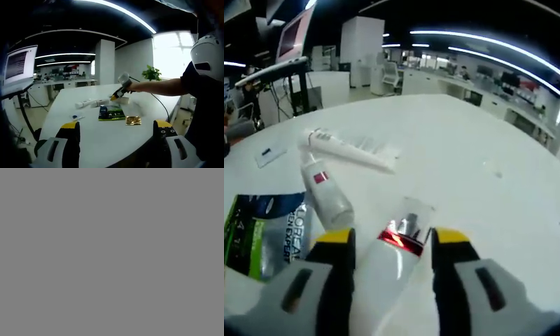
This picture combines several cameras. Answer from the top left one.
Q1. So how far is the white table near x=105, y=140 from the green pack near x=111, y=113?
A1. ~161 millimetres

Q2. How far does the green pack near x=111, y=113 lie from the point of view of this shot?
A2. ~339 millimetres

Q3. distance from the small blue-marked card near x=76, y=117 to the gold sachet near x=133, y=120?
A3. ~253 millimetres

